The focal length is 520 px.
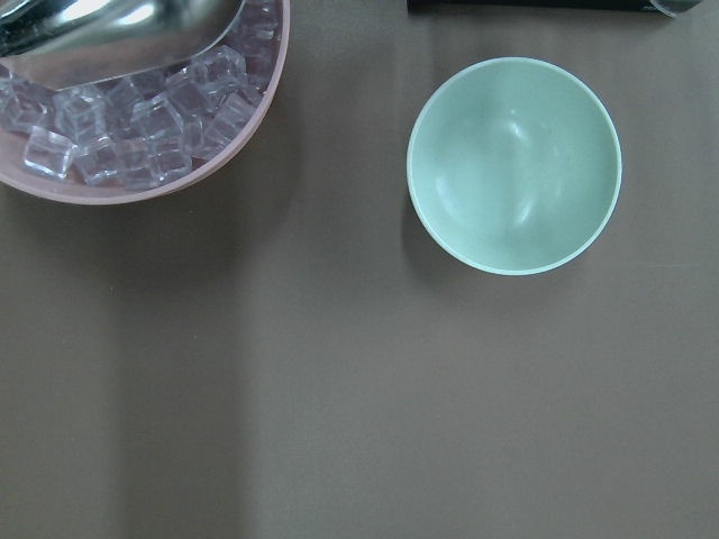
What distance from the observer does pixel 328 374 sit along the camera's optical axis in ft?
1.214

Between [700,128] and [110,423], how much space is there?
47.8cm

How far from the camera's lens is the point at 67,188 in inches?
11.38

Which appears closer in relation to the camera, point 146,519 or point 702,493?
point 146,519

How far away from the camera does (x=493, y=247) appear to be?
0.351 m

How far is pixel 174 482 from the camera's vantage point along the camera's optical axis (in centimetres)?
36.3

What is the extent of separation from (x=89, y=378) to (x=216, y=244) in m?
0.128

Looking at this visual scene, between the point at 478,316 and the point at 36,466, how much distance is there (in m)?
0.326

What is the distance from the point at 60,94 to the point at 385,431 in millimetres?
298

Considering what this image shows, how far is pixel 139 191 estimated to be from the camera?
313mm

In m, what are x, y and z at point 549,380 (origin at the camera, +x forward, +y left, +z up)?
(0.379, -0.138, -0.082)

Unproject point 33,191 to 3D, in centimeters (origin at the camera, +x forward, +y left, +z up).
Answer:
(26.7, 16.9, 3.9)

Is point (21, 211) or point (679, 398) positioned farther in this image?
point (679, 398)

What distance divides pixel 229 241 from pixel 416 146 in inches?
5.73

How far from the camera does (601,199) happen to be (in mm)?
331

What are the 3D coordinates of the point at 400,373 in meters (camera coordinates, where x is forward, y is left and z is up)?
(0.373, -0.028, -0.076)

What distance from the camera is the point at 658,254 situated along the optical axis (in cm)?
38.4

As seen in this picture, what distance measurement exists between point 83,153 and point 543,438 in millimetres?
361

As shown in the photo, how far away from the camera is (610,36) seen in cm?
38.2

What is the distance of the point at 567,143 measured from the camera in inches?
13.78
